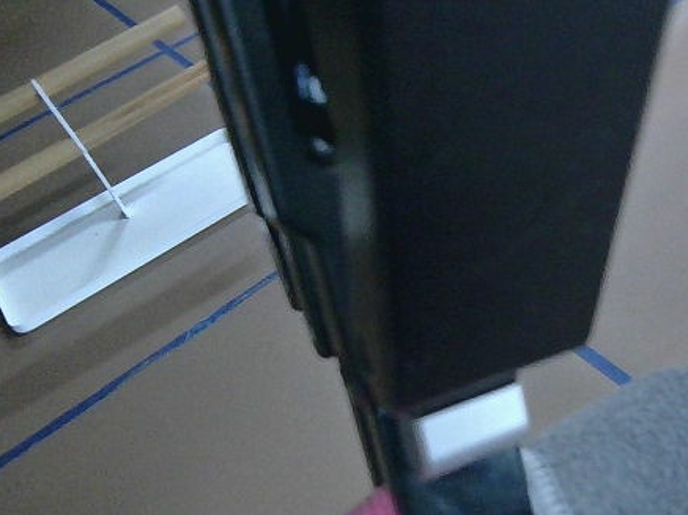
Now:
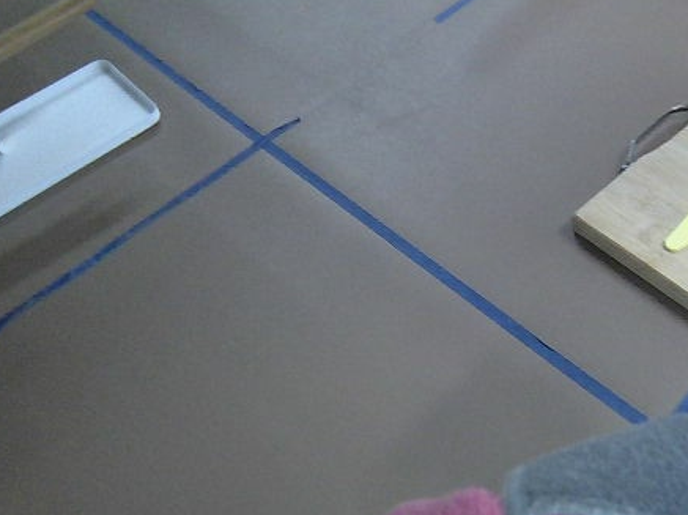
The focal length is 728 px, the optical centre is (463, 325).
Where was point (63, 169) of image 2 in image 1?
[184, 231]
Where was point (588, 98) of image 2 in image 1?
out of view
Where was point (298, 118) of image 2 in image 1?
hidden
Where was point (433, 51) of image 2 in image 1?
hidden
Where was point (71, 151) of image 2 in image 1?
[193, 215]
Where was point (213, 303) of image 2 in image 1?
[327, 367]
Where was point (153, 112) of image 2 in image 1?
hidden
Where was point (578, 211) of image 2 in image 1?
out of view
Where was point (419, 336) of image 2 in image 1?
[547, 408]
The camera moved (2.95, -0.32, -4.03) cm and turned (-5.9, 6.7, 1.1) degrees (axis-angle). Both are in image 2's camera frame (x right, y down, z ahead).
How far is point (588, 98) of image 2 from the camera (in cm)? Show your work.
Match in image 1: out of view, so can't triangulate
Depth ≈ 61.6 cm
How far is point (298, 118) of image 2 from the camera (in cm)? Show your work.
Match in image 1: hidden, so can't triangulate
Depth ≈ 62.4 cm
